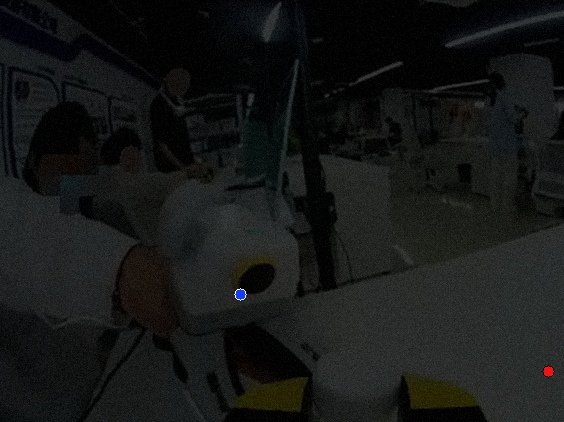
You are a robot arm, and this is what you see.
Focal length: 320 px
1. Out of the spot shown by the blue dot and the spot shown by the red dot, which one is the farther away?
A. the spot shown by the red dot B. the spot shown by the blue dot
A
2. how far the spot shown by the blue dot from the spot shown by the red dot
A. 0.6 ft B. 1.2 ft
B
